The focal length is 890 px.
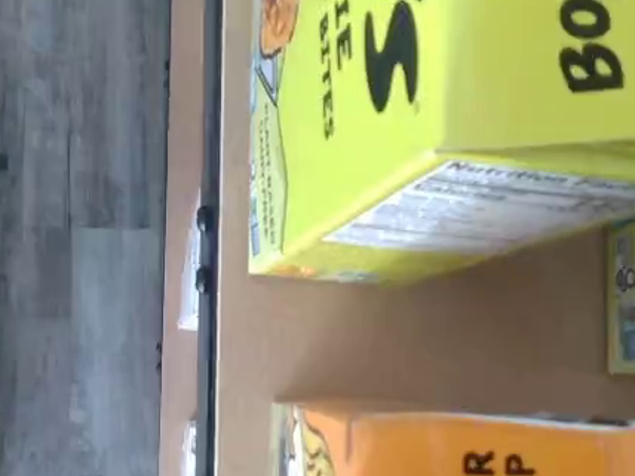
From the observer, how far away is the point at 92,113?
1.00 metres

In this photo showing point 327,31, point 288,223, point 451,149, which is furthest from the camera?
point 288,223

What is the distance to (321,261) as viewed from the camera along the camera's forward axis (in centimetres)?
23.7

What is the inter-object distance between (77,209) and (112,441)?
0.25 metres

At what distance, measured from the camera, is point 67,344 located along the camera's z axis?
0.95 meters

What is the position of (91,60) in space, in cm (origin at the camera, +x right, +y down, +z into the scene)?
(-25.7, -20.2, 101.3)

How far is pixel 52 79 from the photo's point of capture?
3.282 feet

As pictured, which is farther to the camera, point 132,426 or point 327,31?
point 132,426

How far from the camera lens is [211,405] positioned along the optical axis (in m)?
0.27

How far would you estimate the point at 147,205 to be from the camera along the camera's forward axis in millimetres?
995

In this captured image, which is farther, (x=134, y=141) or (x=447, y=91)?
(x=134, y=141)

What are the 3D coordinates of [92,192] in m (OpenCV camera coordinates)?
(-0.250, -0.051, 0.985)

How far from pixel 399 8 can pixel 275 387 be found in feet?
0.49

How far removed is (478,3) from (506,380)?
176 mm

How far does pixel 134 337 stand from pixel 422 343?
0.73 meters

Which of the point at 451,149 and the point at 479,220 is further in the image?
the point at 479,220

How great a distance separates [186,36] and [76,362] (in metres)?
0.37

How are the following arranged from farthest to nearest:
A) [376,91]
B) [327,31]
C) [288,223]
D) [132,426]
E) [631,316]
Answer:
[132,426] → [631,316] → [288,223] → [327,31] → [376,91]

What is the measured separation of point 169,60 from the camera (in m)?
1.03

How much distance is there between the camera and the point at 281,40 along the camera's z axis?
0.742 ft

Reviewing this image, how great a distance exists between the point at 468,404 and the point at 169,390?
0.65 metres

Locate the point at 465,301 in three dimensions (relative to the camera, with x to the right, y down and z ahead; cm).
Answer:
(4.7, 2.0, 28.5)

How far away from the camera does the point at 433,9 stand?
0.13m
